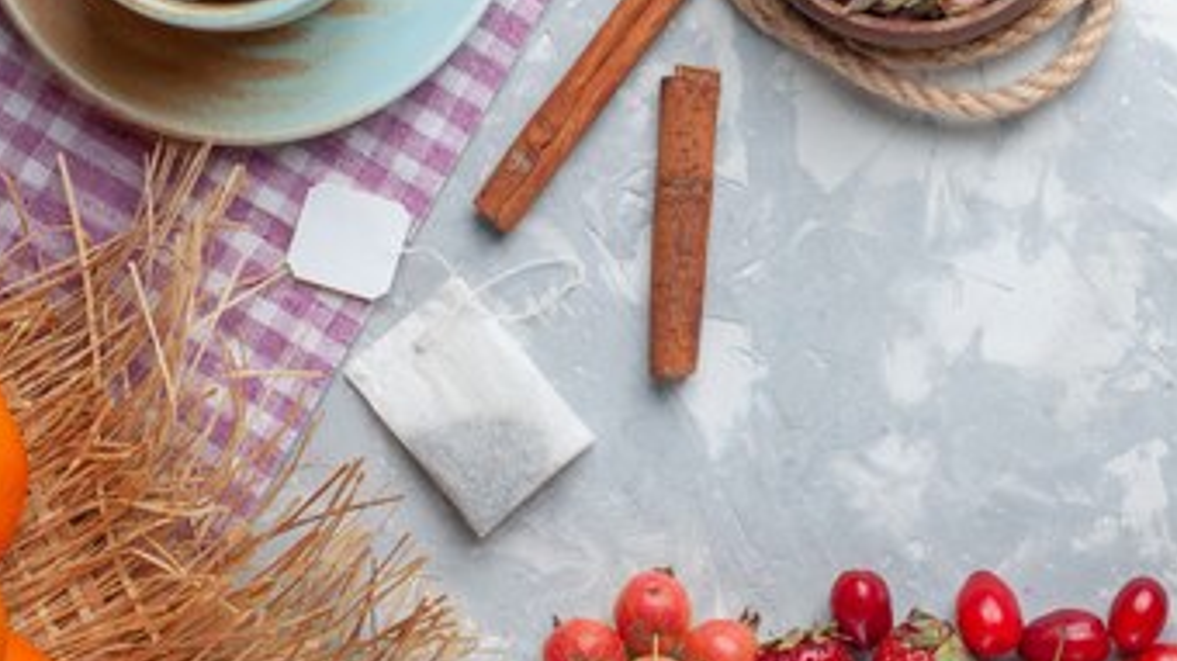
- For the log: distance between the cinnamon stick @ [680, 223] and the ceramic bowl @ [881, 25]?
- distance from the cinnamon stick @ [680, 223] to the ceramic bowl @ [881, 25] is roughly 8.3 centimeters
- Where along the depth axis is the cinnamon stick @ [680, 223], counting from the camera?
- The photo places the cinnamon stick @ [680, 223] at a depth of 97.6 centimeters.
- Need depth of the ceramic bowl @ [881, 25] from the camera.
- The ceramic bowl @ [881, 25] is at a depth of 94.4 centimeters.
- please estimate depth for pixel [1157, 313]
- Pixel [1157, 313] is at a depth of 99.4 centimeters.
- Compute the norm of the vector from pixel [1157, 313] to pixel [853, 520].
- Going straight from pixel [1157, 313] to pixel [853, 520] covers 10.4 centimeters.
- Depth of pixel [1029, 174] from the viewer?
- Pixel [1029, 174] lies at roughly 99.1 centimeters from the camera.
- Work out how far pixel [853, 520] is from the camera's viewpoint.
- Pixel [853, 520] lies at roughly 99.0 centimeters from the camera.
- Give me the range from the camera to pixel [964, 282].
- Pixel [964, 282] sits 99.1 centimeters from the camera.
